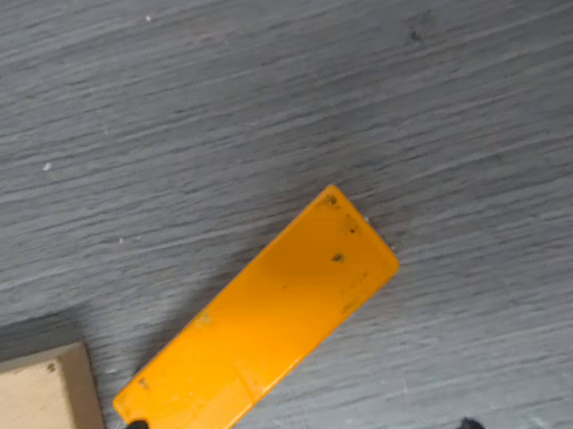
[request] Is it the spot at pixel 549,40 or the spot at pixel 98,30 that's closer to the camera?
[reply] The spot at pixel 549,40.
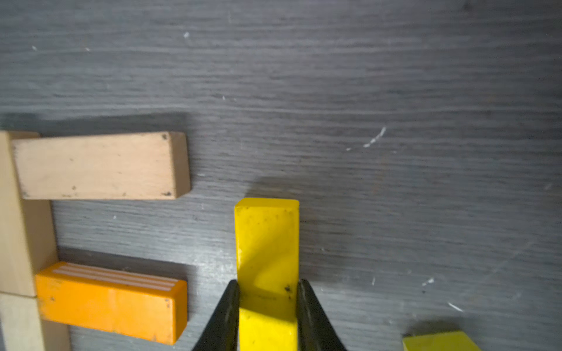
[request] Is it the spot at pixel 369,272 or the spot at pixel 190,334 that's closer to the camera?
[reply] The spot at pixel 369,272.
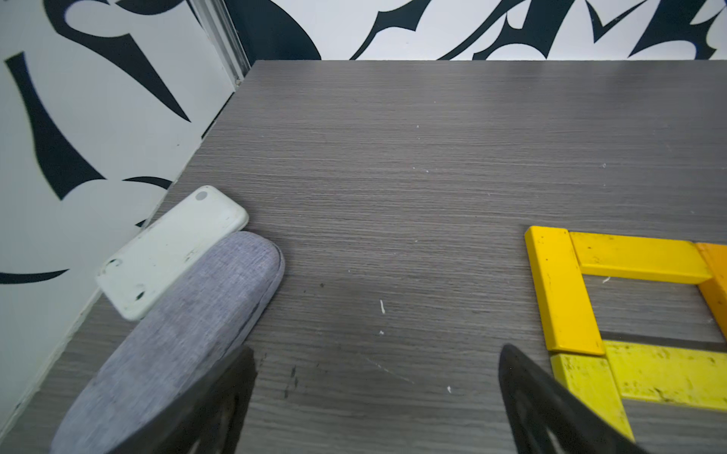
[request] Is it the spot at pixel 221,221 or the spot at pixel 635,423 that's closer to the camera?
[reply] The spot at pixel 635,423.
